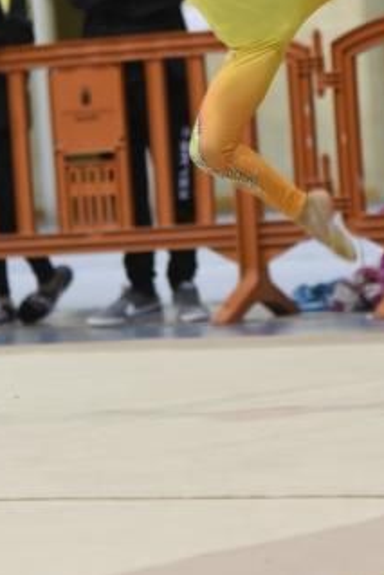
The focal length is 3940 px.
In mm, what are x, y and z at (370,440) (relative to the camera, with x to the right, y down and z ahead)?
(429, 368, 9474)

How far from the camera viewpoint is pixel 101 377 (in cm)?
1286

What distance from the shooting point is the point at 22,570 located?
22.7ft

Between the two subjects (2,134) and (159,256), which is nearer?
(2,134)

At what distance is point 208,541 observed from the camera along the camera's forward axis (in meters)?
7.23

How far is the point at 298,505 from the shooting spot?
786cm

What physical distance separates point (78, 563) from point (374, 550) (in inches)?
20.9

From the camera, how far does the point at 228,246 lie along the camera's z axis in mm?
17018

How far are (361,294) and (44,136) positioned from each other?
19.6 m

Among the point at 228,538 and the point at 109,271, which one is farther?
the point at 109,271

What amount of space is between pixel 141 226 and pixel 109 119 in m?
0.53

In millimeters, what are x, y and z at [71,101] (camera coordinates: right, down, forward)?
(-544, -836, 17722)

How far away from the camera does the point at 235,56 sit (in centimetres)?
1259

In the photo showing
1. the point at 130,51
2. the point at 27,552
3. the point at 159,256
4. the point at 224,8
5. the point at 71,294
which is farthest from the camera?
the point at 159,256

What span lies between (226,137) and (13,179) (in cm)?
552

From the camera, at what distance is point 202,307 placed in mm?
17527

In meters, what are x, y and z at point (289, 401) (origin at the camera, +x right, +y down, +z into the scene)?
(0.28, 0.32, 11.15)

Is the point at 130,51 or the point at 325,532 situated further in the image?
the point at 130,51

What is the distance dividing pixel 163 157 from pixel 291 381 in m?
5.38

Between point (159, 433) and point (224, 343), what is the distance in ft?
14.9

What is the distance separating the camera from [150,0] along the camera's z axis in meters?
17.7

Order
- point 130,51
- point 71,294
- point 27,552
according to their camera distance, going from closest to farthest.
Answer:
point 27,552, point 130,51, point 71,294

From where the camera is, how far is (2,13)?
1767cm
